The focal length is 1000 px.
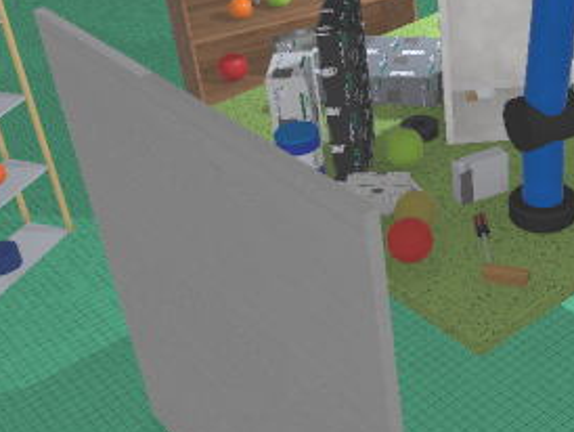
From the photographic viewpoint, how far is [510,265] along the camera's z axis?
141.4 centimetres

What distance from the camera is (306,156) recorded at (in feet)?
5.235

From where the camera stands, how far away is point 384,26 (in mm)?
2893

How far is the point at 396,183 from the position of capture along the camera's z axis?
5.133 feet

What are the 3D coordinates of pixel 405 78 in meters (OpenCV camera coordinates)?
(0.219, -0.254, 1.833)

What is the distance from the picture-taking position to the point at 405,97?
6.087 feet

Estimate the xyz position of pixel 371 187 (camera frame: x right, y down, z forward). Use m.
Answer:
(0.134, -0.045, 1.565)

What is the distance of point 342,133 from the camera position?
5.206ft

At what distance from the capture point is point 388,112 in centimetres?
185.3

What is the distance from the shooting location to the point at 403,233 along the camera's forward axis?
1.417 meters
